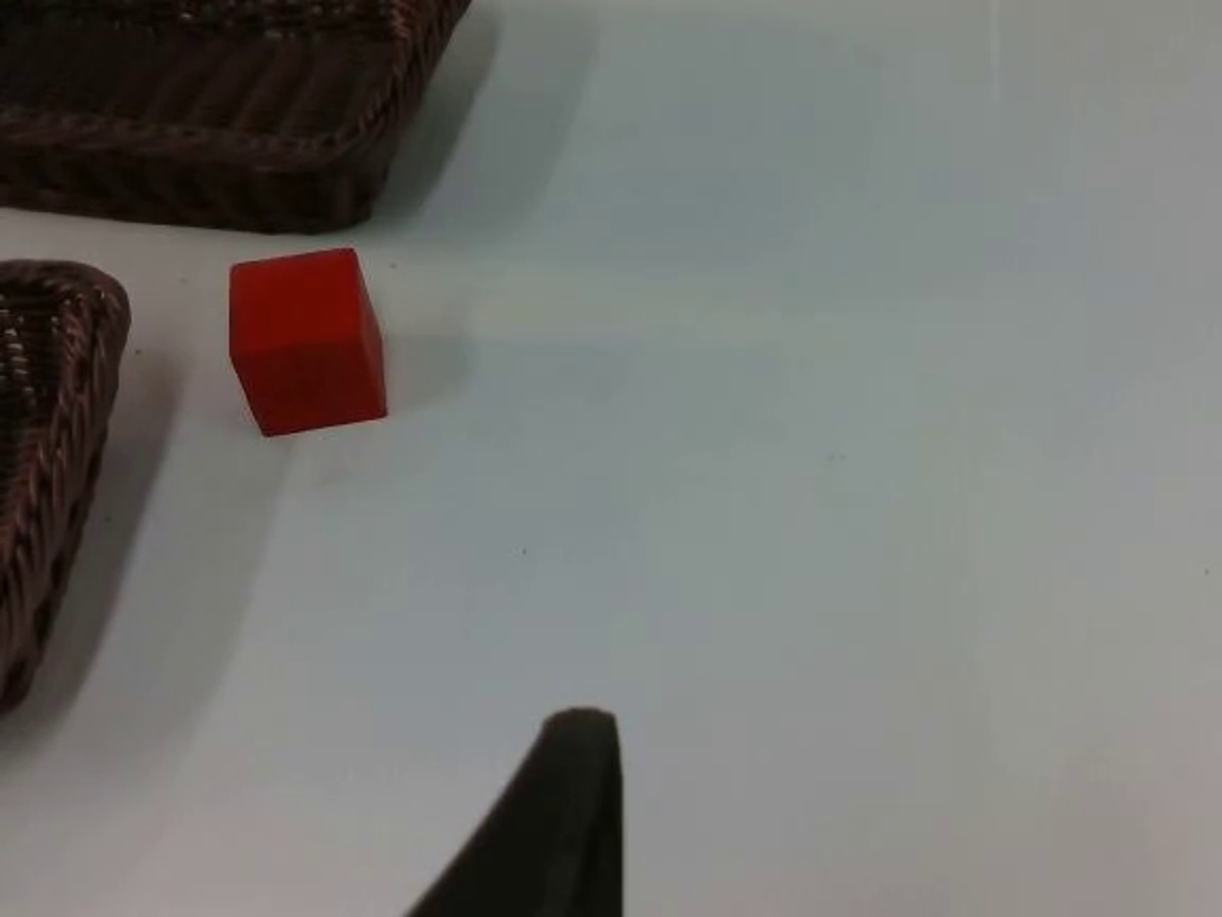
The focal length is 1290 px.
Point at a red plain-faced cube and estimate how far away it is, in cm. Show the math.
Pixel: (308, 340)
Edge pixels: (291, 255), (318, 427)
Span in pixels = √((318 - 291)² + (427 - 255)²) = 174 px
Actual span ≈ 6.6 cm
Depth = focal length × actual span / span in pixels = 1290 × 6.6 / 174 = 48.9 cm
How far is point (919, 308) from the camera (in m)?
0.54
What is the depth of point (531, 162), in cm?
61.4
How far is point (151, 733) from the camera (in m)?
0.42
